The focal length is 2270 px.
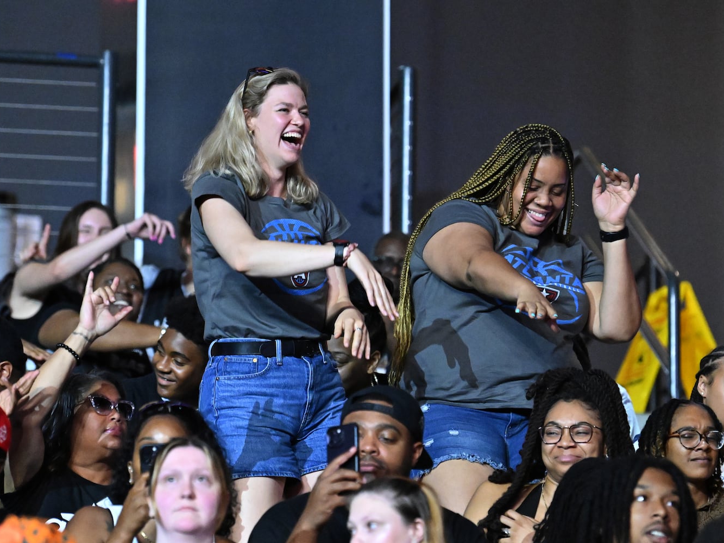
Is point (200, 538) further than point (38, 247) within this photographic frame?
No

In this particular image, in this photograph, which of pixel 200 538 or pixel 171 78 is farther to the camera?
pixel 171 78

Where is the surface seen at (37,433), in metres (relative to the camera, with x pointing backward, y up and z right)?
(-8.11, -0.58, -1.16)

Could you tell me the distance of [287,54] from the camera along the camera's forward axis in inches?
496

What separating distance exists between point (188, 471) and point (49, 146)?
1162 centimetres

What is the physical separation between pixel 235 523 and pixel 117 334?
3621mm

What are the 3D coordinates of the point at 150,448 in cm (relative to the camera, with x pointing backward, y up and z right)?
(-654, -51, -61)

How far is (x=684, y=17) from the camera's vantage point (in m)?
17.1

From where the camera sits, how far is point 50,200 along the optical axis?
56.4 ft

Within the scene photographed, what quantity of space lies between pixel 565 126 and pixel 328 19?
4500 mm

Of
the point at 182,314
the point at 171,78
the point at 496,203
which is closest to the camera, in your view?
the point at 496,203

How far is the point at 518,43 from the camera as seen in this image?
56.0 ft

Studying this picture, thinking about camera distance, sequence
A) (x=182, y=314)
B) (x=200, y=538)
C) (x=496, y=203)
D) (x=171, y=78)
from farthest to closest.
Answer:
(x=171, y=78) → (x=182, y=314) → (x=496, y=203) → (x=200, y=538)

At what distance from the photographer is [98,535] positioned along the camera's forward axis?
6.86m

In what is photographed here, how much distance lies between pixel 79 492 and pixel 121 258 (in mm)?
3127

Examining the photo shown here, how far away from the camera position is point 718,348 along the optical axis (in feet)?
31.9

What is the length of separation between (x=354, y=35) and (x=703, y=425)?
16.8 ft

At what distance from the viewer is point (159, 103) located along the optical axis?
12184 mm

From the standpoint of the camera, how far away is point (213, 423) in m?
6.70

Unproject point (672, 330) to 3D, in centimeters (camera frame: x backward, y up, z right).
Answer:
(-1137, -30, 155)

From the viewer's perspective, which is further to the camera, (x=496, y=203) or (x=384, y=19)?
(x=384, y=19)

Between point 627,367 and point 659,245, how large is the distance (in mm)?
1859

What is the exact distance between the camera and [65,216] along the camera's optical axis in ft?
38.1
